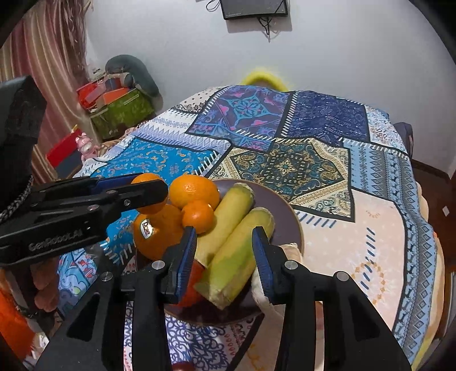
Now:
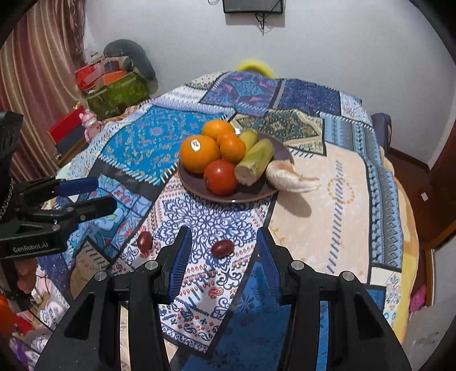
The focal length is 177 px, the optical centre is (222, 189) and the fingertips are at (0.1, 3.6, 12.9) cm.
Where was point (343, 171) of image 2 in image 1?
[376, 246]
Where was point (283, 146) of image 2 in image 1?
[291, 210]
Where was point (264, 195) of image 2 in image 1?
[244, 318]
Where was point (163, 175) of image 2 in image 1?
[122, 252]
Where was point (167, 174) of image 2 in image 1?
[127, 252]
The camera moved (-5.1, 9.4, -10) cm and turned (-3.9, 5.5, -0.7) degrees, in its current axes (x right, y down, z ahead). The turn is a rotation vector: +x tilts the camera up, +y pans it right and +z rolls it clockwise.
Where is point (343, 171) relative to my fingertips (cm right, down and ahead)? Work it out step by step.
Match in image 1: (376, 246)
Lens distortion: too large to triangulate
Estimated depth ≈ 26.5 cm
Right of the camera ≈ 22.1 cm
Down from the camera ≈ -3.3 cm
From the fingertips = (right, down, depth) - fingertips = (22.1, -3.3, 26.5) - (0.1, 3.6, 12.9) = (22.0, -6.9, 13.6) cm
If I closed now, would that point be between the fingertips? no
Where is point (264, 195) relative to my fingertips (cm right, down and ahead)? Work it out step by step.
Match in image 1: (244, 318)
Lens distortion: too large to triangulate
Estimated depth ≈ 22.8 cm
Right of the camera = (x - centre x) × depth / focal length = (264 - 222) × 22.8 / 177 = 5.4 cm
Down from the camera = (y - centre y) × depth / focal length = (195 - 189) × 22.8 / 177 = 0.8 cm
From the fingertips = (right, down, depth) - fingertips = (5.4, 0.8, 22.8) - (0.1, 3.6, 12.9) = (5.3, -2.8, 9.9) cm
If I closed now, would that point be between the fingertips? no
